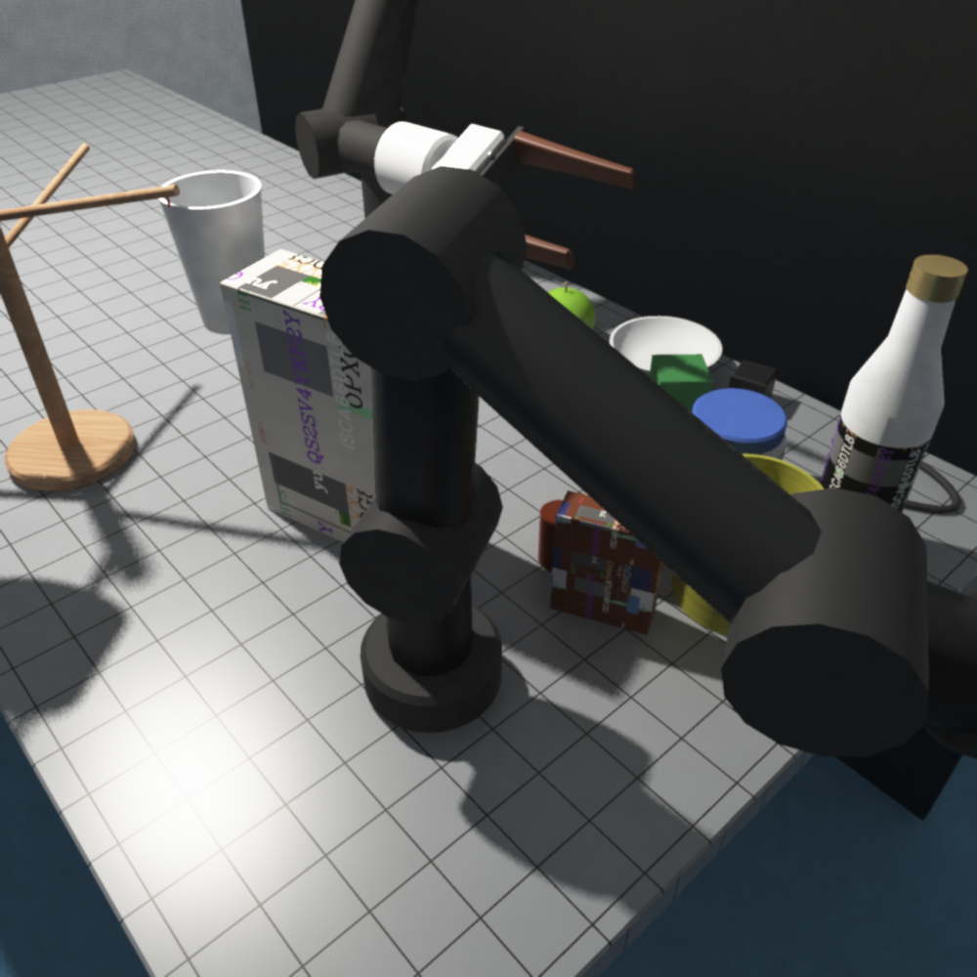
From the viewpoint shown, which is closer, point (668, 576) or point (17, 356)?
point (668, 576)

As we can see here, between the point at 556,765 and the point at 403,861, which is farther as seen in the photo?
the point at 556,765

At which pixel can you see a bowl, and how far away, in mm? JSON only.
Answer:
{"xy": [663, 340], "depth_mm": 911}

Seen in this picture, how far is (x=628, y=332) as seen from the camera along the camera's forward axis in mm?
904

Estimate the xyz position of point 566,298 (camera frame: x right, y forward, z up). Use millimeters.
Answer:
(76, 877, 187)

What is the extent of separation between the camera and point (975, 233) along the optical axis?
0.926 metres

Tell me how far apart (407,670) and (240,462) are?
1.000 ft

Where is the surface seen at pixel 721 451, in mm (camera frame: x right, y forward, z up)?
(89, 342, 14)

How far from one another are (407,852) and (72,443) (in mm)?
474

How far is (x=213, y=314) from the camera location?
2.187ft

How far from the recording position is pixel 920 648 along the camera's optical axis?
0.996ft

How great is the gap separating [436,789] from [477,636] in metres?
0.097

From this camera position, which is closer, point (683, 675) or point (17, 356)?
point (683, 675)

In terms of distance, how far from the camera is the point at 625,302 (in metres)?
1.349

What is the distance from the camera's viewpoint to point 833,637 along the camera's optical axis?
0.295m

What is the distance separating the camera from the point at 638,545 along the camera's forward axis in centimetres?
57.0

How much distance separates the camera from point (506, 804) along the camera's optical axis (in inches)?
20.46

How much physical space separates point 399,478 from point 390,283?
115 mm

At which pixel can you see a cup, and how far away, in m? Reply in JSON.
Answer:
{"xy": [215, 234], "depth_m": 0.619}
